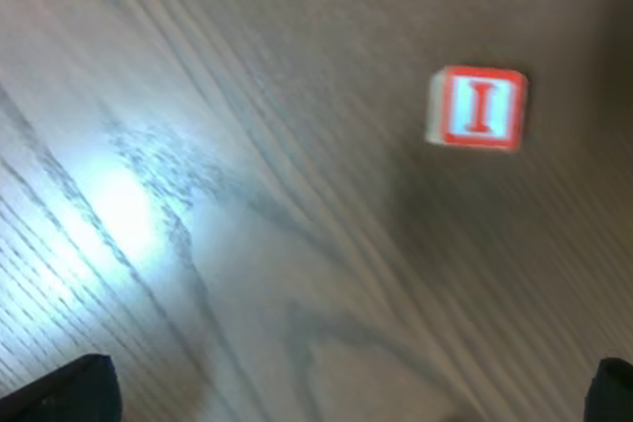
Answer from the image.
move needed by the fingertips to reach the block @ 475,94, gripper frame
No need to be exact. Right 5 centimeters, up 2 centimeters and forward 12 centimeters.
